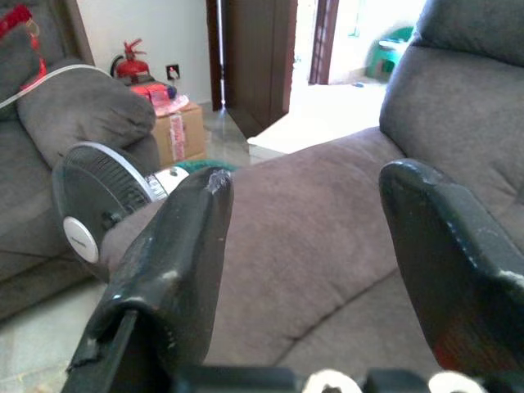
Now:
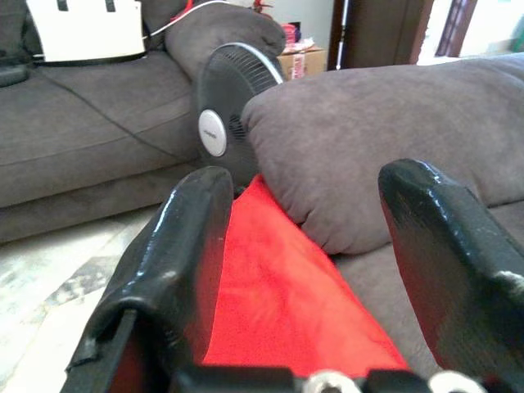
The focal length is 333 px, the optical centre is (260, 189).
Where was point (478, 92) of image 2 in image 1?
[327, 197]
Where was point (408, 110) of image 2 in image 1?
[265, 236]
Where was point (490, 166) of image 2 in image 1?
[345, 270]
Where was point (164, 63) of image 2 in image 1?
[18, 144]
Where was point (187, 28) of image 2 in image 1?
[41, 105]
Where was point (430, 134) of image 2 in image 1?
[288, 258]
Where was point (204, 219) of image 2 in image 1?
on the gripper
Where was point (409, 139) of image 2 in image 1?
[269, 269]
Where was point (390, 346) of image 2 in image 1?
out of view
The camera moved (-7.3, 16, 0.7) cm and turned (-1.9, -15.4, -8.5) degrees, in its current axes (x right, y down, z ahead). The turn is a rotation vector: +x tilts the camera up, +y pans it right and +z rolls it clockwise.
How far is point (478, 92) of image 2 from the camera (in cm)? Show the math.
In image 1: (327, 197)
Lens distortion: small
Without the rotation = (327, 197) rotated by (1.9, 15.4, 8.5) degrees = (426, 204)
Parallax in y = 204 − 92 = 112 px
Pixels from centre = 204 − 189 = 15 px
Depth = (focal length × move down − pixels from centre × move ahead) ÷ parallax = (333 × 16 − 15 × 0.7) ÷ 112 = (5328 − 10.5) ÷ 112 = 5317.5 ÷ 112 = 47.5 cm
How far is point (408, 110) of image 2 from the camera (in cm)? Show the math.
In image 1: (265, 236)
Lens distortion: small
Without the rotation = (265, 236) rotated by (1.9, 15.4, 8.5) degrees = (350, 233)
Parallax in y = 233 − 110 = 123 px
Pixels from centre = 233 − 189 = 44 px
Depth = (focal length × move down − pixels from centre × move ahead) ÷ parallax = (333 × 16 − 44 × 0.7) ÷ 123 = (5328 − 30.8) ÷ 123 = 5297.2 ÷ 123 = 43.1 cm
